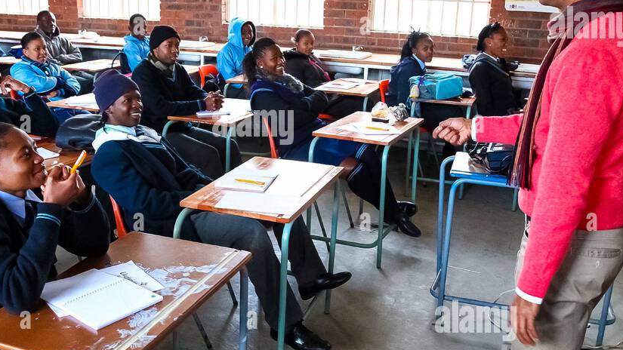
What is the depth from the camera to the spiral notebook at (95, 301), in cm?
162.8
